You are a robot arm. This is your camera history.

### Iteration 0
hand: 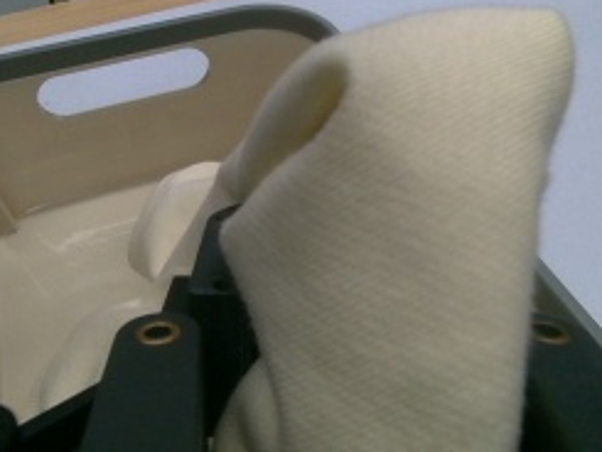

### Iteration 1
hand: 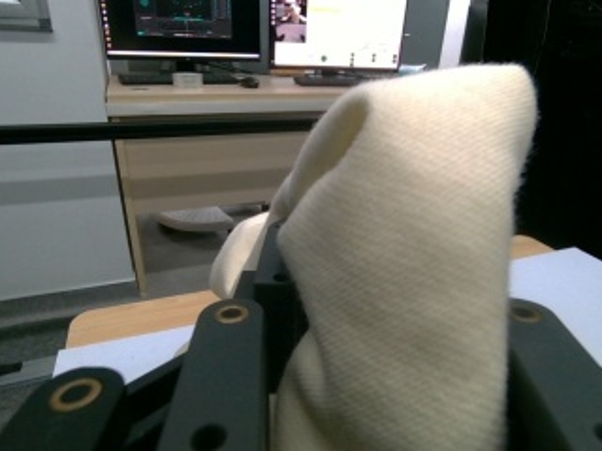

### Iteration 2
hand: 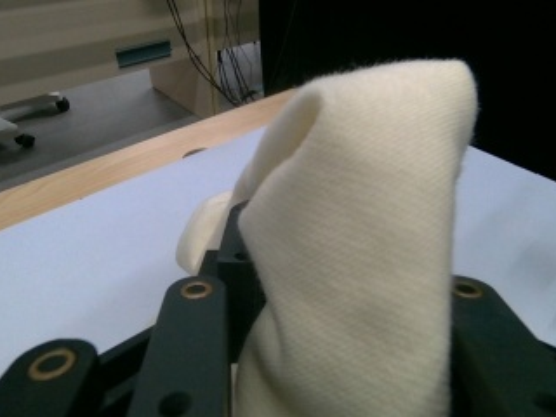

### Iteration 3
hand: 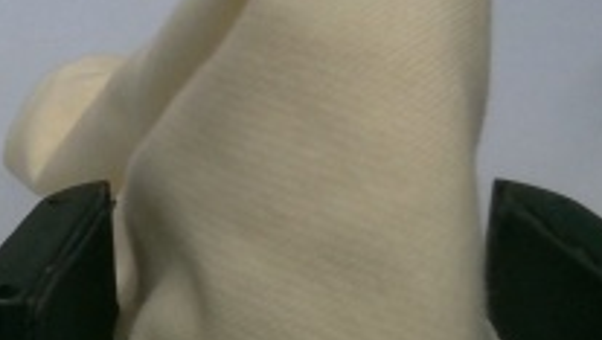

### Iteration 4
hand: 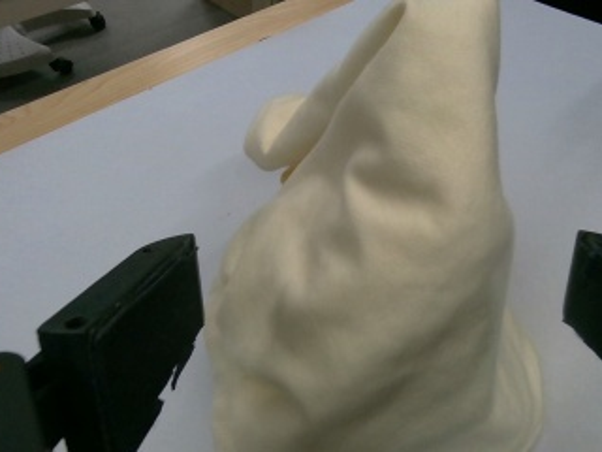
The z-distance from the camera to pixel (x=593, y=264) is 7.7 cm.
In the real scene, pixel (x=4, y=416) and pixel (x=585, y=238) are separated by 10.3 cm, point to point.
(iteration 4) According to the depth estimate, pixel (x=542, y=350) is 20.0 cm from the camera.
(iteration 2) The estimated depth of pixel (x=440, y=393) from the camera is 6.2 cm.
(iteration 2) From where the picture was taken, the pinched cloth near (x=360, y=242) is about 6.1 cm away.
